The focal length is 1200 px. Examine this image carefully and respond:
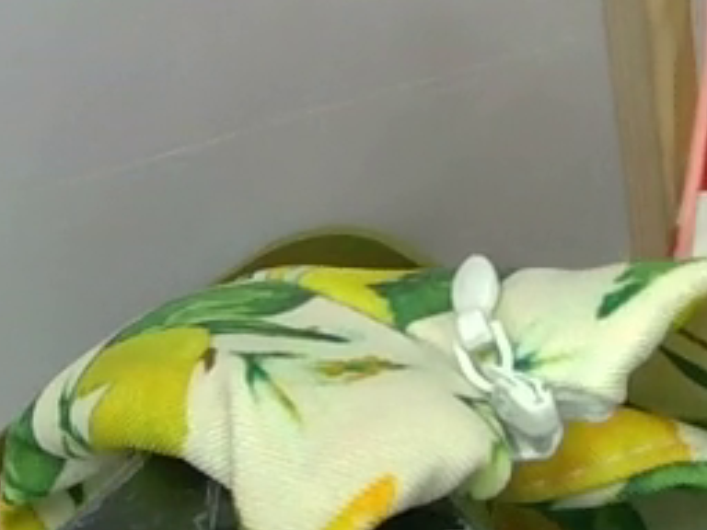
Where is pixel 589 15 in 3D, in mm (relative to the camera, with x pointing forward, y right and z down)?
(767, 150, -161)

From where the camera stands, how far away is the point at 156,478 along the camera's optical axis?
0.099 meters

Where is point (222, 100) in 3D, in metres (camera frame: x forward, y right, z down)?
(0.773, -0.087, -0.108)

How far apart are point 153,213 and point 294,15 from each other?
17.7cm

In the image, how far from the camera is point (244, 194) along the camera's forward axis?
82.2 cm

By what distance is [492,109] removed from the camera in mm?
803

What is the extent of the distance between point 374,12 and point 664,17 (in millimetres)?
341

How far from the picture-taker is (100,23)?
2.385ft

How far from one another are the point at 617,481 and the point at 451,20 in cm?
66.8

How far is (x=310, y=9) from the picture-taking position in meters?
0.740

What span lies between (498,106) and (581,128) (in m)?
0.063

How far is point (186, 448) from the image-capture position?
0.329 feet

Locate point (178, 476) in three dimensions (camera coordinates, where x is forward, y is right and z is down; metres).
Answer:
(0.098, -0.015, 0.017)

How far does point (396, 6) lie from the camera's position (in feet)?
2.447

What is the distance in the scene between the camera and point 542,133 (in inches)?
32.32

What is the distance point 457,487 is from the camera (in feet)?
0.307

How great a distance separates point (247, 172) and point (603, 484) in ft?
2.327
